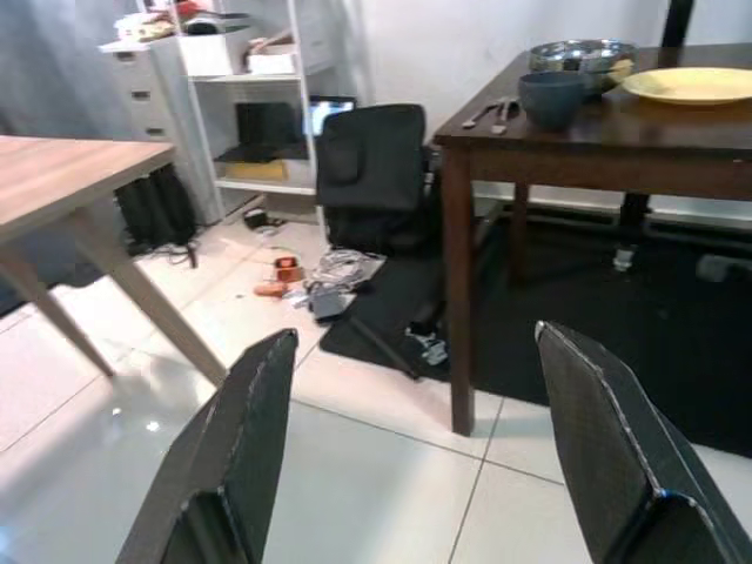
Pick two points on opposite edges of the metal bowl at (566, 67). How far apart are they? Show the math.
Physical size ≈ 14.8 cm
Opposite edges: (530, 67), (632, 67)
Size in pixels = 632 − 530 = 102 px
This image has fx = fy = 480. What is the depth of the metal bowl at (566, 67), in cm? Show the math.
Distance = focal length × physical size / size in pixels = 480 × 14.8 / 102 = 69.6 cm
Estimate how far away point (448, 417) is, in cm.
101.1
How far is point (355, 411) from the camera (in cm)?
104.9
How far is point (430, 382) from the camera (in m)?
1.101
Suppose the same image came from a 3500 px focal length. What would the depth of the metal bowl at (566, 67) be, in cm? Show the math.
Distance = focal length × physical size / size in pixels = 3500 × 14.8 / 102 = 507.8 cm
